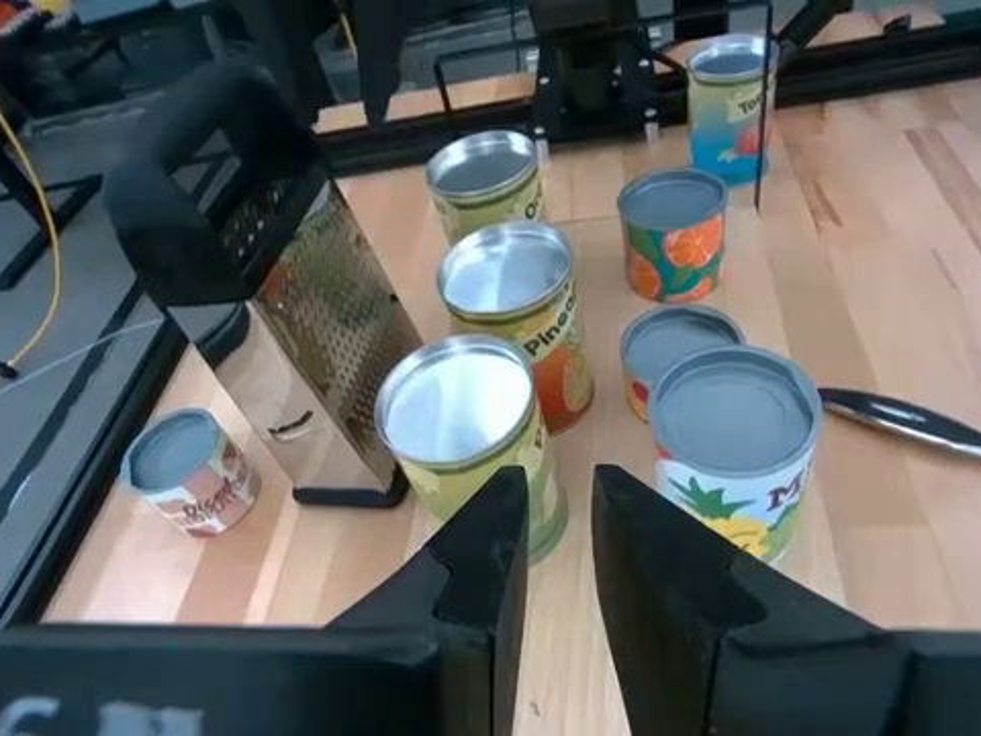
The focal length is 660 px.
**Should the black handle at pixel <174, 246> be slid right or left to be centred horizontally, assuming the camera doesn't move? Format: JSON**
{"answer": "right"}

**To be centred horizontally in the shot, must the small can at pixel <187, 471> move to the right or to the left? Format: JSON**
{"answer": "right"}

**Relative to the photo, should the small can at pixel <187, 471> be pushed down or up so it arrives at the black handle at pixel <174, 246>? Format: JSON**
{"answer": "up"}

